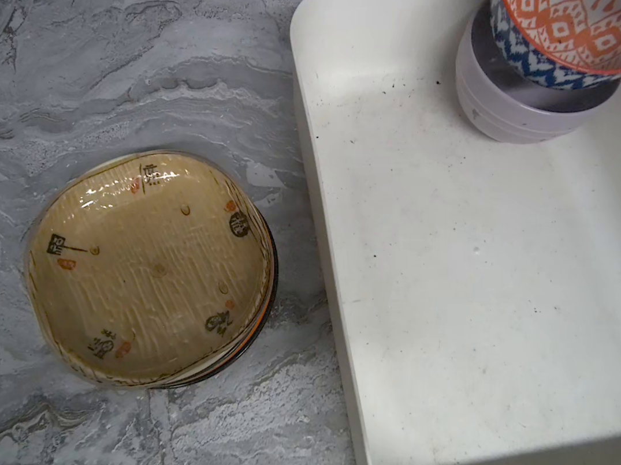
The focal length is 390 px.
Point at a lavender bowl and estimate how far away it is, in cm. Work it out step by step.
Position in the image: (520, 112)
Endpoints: (458, 46), (582, 125)
Apparent size = √((582 − 458)² + (125 − 46)²) = 147 px
True size ≈ 10.1 cm
Depth = focal length × true size ÷ apparent size = 390 × 10.1 ÷ 147 = 26.8 cm
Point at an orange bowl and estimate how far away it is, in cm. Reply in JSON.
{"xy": [578, 20], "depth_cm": 26.3}
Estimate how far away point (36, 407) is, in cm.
26.0
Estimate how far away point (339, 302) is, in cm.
20.7
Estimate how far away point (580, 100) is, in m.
0.27
